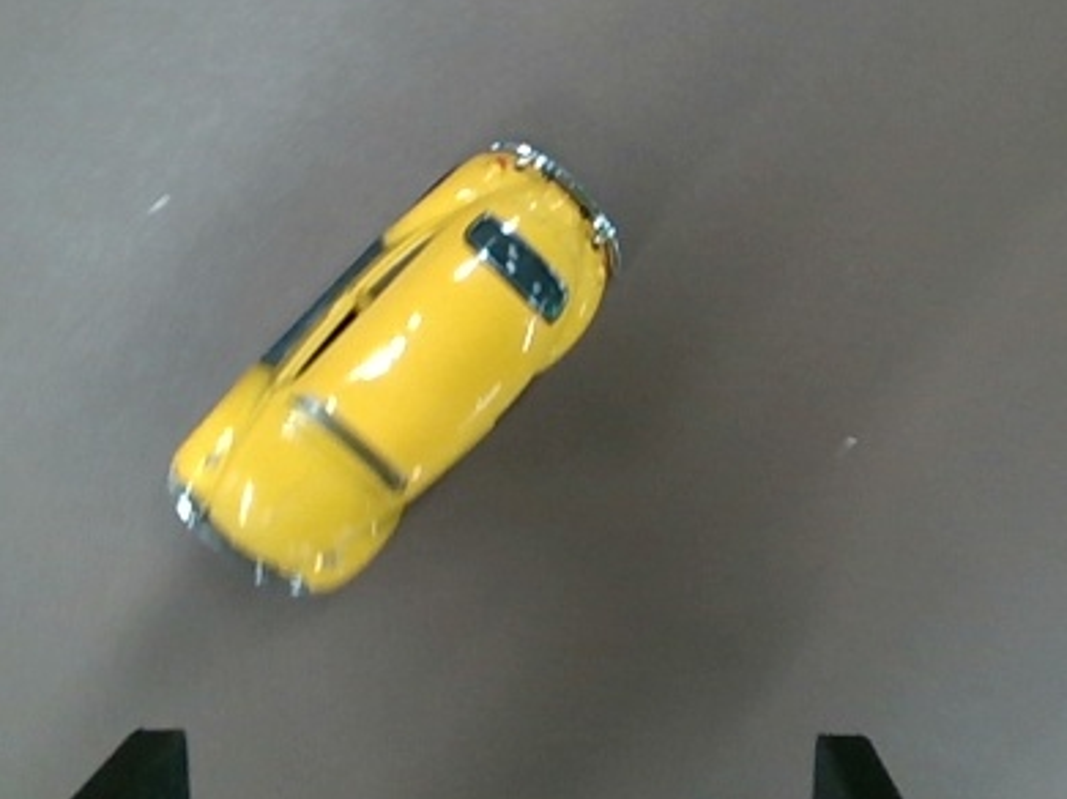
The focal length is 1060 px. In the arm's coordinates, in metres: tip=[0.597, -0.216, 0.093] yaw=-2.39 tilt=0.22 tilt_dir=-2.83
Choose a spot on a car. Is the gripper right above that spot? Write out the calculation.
Car: pixel (395, 373)
Going straight down, the gripper lands at: (450, 539)
Gap right in the image ≈ -0.012 m
Gap up in the image ≈ 0.051 m
Image right, in the arm's axes = (cos(yaw), sin(yaw)) = (cos(-2.39), sin(-2.39)) = (-0.731, -0.683)
Image up, in the arm's axes = (-sin(yaw), cos(yaw)) = (0.683, -0.731)
Move = gap right · image right + gap up · image up = -0.012 · (-0.731, -0.683) + 0.051 · (0.683, -0.731) = (0.044, -0.029) m
Target = tip + move = (0.597, -0.216) + (0.044, -0.029) = (0.641, -0.245) m
Distance to move = √(0.044² + (-0.029)²) = 0.053 m
Lined up (within 0.02 m)? 0.053 ≥ 0.02, so no
